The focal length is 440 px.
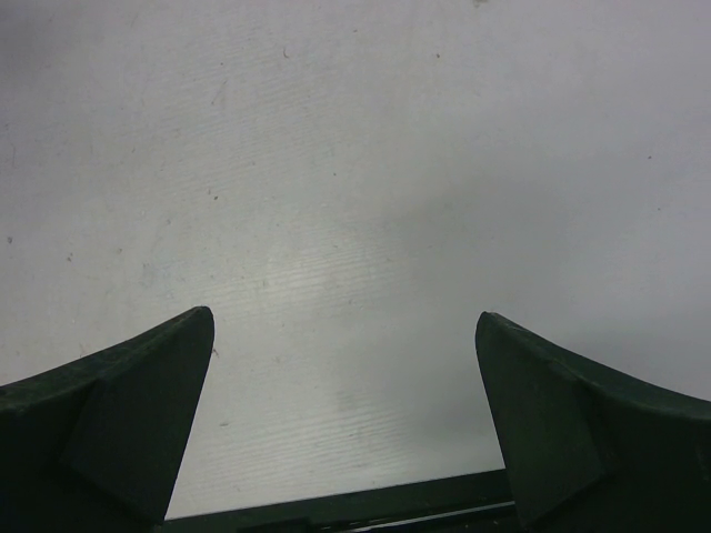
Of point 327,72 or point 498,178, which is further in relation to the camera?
point 327,72

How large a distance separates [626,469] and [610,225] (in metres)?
0.251

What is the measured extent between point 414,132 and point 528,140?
0.076 meters

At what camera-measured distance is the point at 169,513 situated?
0.971 ft

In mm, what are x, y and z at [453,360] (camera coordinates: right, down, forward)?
(65, 62, 283)

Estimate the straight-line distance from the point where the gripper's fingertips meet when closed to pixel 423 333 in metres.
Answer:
0.148

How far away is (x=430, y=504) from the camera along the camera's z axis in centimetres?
27.6

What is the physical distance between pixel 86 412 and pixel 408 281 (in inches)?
9.03

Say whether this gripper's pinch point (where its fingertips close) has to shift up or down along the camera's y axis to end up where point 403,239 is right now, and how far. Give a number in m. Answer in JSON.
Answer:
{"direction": "up", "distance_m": 0.036}

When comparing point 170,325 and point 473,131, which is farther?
point 473,131

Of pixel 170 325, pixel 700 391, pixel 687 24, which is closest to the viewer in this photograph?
pixel 170 325

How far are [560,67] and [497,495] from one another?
0.934ft

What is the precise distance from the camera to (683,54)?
284 mm

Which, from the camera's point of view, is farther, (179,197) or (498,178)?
(179,197)

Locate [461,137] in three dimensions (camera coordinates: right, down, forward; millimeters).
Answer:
(74, -87, 297)

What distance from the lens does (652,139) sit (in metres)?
0.281

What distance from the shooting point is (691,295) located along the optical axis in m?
0.268

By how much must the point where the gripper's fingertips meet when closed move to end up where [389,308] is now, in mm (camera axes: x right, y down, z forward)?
(27, 10, 142)

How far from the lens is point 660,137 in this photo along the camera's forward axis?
0.921 ft

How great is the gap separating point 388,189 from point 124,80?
22.4 centimetres

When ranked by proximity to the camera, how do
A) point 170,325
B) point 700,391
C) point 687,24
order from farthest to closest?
point 687,24, point 700,391, point 170,325

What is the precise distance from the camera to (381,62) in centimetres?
31.0

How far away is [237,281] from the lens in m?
0.307

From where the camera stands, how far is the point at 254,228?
309 millimetres

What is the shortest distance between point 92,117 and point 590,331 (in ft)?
1.280

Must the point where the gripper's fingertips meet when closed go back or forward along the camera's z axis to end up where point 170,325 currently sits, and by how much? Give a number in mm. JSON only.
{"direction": "back", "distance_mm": 26}

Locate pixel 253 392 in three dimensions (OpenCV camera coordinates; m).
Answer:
(-0.068, 0.087, 0.297)
